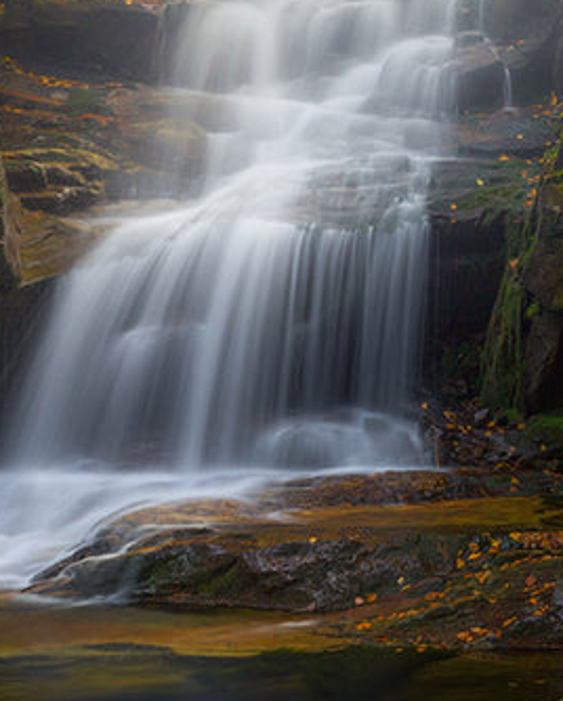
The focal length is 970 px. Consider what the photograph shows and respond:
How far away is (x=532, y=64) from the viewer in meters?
12.4

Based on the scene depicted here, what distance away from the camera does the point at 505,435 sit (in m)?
8.21

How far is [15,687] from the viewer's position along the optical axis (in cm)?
428

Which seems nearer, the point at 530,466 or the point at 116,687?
the point at 116,687

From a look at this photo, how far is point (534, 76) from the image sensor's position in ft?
40.5

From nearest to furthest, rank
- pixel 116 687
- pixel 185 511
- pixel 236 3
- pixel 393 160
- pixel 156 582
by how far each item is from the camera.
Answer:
pixel 116 687, pixel 156 582, pixel 185 511, pixel 393 160, pixel 236 3

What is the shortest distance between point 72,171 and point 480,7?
638cm

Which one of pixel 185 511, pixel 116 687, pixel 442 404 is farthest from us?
pixel 442 404

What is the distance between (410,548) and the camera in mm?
5806

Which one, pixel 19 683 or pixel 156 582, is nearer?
pixel 19 683

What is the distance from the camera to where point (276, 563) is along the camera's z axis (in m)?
5.81

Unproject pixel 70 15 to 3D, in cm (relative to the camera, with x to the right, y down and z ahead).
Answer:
(-291, -464, 1272)

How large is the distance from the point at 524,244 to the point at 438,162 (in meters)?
2.47

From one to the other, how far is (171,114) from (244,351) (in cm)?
441

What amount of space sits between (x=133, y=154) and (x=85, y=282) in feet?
9.57

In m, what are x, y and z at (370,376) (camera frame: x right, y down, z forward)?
(0.81, 0.21, 9.36)

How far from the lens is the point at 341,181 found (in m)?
10.8

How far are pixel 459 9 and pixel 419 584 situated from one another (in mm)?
10281

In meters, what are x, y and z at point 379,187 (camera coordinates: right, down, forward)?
(1.04, -1.77, 10.45)

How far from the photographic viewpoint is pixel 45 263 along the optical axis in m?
9.30

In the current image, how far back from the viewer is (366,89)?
517 inches

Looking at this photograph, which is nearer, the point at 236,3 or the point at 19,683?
the point at 19,683

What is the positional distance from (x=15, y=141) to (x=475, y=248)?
18.2 feet
